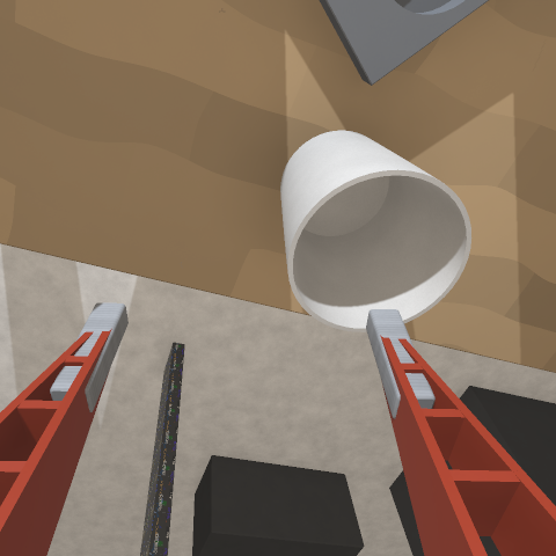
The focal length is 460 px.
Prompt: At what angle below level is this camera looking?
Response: about 57 deg

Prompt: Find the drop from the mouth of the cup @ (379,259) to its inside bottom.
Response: about 7.4 centimeters

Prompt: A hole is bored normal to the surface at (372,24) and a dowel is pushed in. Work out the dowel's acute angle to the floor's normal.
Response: about 0 deg

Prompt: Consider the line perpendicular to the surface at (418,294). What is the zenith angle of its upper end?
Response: about 86 deg

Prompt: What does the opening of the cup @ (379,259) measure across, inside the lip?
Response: about 6.8 centimeters

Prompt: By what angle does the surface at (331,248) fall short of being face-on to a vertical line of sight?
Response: about 85 deg

